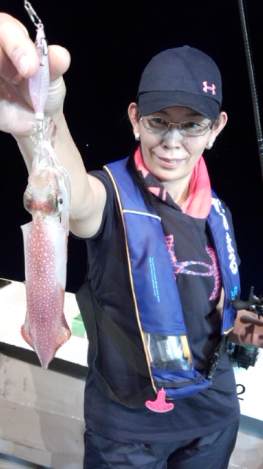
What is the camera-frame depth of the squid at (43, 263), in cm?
25.5
